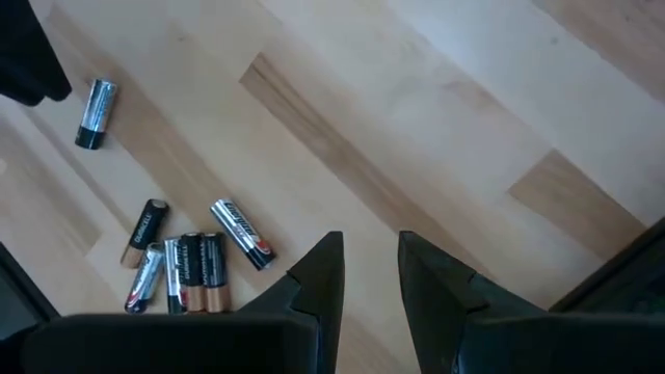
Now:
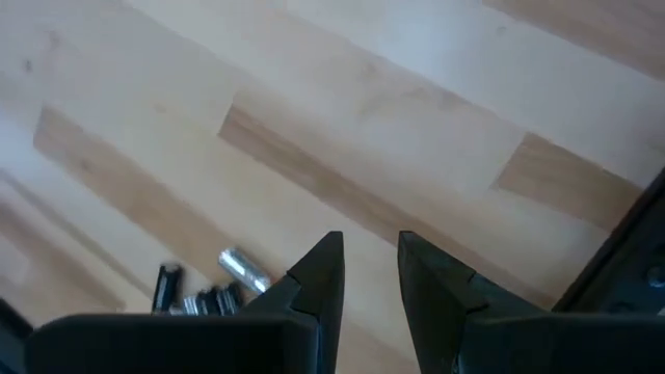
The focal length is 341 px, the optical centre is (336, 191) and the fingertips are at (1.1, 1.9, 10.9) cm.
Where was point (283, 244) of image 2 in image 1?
[281, 205]
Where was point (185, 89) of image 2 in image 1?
[214, 26]
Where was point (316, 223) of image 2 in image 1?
[320, 194]
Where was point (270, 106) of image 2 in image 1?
[300, 63]
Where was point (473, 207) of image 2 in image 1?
[480, 209]
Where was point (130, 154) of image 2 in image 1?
[142, 81]
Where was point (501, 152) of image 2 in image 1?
[521, 162]
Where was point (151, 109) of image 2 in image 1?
[174, 39]
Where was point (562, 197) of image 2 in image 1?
[568, 219]
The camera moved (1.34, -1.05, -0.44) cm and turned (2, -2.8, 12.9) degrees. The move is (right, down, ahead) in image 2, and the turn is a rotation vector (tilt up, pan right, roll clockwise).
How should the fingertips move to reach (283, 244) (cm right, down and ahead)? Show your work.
Match in image 1: (281, 205)
Lens distortion: small
Without the rotation = (281, 205) rotated by (-2, 2.8, -12.9) degrees = (304, 227)
Parallax in x = 304 − 283 = 21 px
Pixels from centre = 304 − 336 = -32 px
Depth = (focal length × move right − pixels from centre × move ahead) / parallax = (341 × 1.34 − (-32) × (-0.44)) / 21 = (456.94 − 14.08) / 21 = 442.86 / 21 = 21.1 cm
Right of the camera = (x − centre x) × depth / focal length = (283 − 336) × 21.1 / 341 = -3.3 cm
Down from the camera = (y − centre y) × depth / focal length = (244 − 191) × 21.1 / 341 = 3.3 cm
Offset = (right, down, depth) − fingertips = (-3.3, 3.3, 21.1) − (1.1, 1.9, 10.9) = (-4.4, 1.4, 10.2) cm
Between the fingers? no
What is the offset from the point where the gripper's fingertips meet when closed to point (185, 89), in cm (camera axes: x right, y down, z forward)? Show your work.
Match in image 1: (214, 26)
Lens distortion: small
Without the rotation = (214, 26) rotated by (-2, 2.8, -12.9) degrees = (203, 72)
Parallax in x = 203 − 185 = 18 px
Pixels from centre = 203 − 336 = -133 px
Depth = (focal length × move right − pixels from centre × move ahead) / parallax = (341 × 1.34 − (-133) × (-0.44)) / 18 = (456.94 − 58.52) / 18 = 398.42 / 18 = 22.1 cm
Right of the camera = (x − centre x) × depth / focal length = (185 − 336) × 22.1 / 341 = -9.8 cm
Down from the camera = (y − centre y) × depth / focal length = (89 − 191) × 22.1 / 341 = -6.6 cm
Offset = (right, down, depth) − fingertips = (-9.8, -6.6, 22.1) − (1.1, 1.9, 10.9) = (-10.9, -8.5, 11.2) cm
Between the fingers? no
